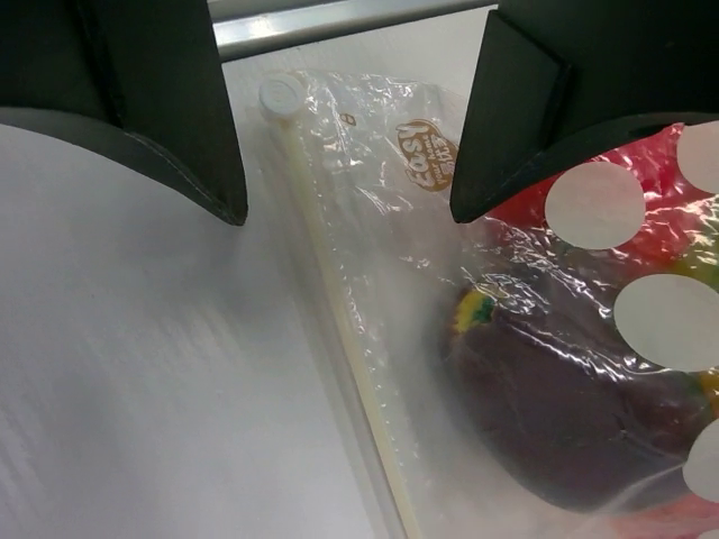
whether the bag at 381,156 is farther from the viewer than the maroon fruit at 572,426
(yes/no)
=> Yes.
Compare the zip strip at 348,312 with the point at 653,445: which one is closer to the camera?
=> The point at 653,445.
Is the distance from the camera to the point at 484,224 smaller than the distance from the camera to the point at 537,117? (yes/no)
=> No.
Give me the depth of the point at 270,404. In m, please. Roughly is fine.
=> About 0.14m.
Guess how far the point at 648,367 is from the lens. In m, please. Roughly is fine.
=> About 0.11m.
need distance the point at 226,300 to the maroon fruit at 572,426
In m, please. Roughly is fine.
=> About 0.11m.
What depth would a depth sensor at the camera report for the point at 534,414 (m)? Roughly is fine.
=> About 0.13m.
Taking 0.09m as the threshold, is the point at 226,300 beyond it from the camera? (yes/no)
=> Yes.
